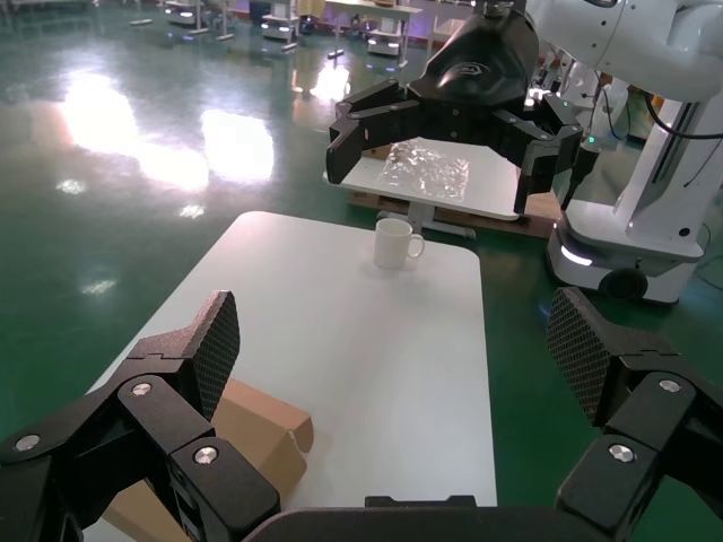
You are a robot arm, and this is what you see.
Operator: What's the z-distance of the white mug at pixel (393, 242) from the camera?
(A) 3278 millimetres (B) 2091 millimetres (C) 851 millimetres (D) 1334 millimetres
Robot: C
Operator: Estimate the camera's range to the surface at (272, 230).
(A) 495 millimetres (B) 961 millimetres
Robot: B
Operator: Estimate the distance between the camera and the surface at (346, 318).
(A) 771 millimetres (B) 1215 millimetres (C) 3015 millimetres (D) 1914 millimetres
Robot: A
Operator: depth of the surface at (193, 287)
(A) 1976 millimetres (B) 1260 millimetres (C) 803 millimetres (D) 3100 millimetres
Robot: C
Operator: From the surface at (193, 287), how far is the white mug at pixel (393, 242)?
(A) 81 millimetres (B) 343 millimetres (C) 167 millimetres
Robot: B
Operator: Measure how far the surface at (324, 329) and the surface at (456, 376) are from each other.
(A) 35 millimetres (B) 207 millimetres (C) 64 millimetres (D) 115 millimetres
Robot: B
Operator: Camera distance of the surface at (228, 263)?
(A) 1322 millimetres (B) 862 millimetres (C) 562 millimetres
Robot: B
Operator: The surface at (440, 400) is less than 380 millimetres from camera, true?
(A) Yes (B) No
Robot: B
